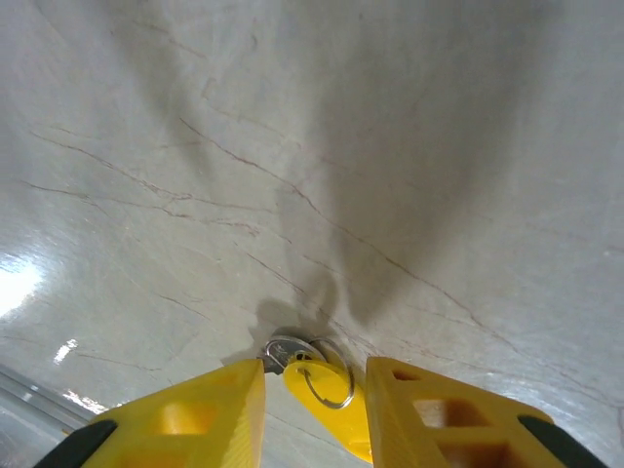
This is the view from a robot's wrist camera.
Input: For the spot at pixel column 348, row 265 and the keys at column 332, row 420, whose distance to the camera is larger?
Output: the keys at column 332, row 420
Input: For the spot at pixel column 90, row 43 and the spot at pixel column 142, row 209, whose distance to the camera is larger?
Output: the spot at pixel column 142, row 209
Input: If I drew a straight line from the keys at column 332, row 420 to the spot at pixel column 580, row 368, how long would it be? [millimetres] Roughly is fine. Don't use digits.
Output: sixty-six millimetres
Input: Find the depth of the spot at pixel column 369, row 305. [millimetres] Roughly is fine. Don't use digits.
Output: eighty-six millimetres
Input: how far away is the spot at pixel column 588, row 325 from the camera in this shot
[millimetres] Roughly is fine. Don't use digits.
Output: sixty-eight millimetres
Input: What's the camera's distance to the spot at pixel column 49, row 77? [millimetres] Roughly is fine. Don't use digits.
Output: eighty-six millimetres
